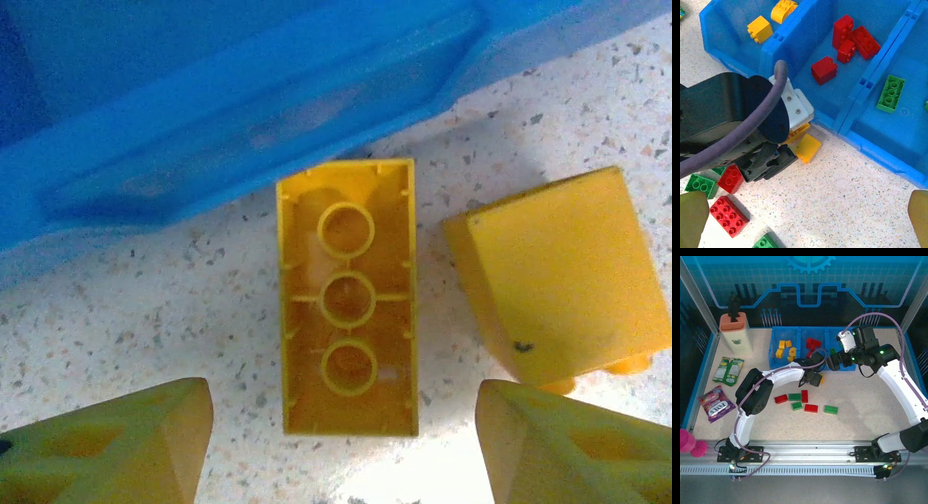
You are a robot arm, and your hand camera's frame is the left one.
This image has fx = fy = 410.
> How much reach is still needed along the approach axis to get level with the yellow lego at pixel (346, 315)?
1.4 centimeters
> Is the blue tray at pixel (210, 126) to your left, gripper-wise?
yes
